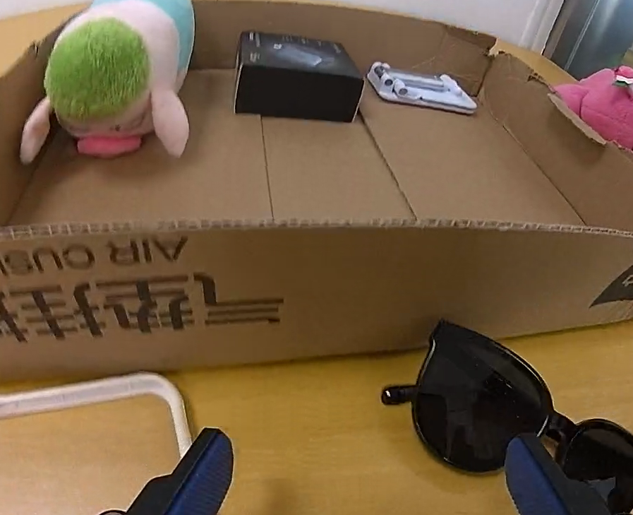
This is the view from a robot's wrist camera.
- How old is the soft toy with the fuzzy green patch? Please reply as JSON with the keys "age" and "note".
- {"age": null, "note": "The toy's age can't be told from the photo."}
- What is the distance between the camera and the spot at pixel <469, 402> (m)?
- 0.158 metres
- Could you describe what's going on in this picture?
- A shallow open cardboard box sits on a yellowish wooden table, holding a plush toy with a green patch, a small black box and a folded white item. In front of it are a pair of black sunglasses and part of a white-edged object, with two dark blue gripper tips at the bottom. Something pink and soft-looking is visible at the right edge.
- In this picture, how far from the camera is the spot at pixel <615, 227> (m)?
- 0.281 metres
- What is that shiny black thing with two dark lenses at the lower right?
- It's a pair of black sunglasses.
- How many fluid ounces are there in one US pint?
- One US pint is 16 US fluid ounces.
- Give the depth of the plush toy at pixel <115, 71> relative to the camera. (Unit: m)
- 0.198 metres
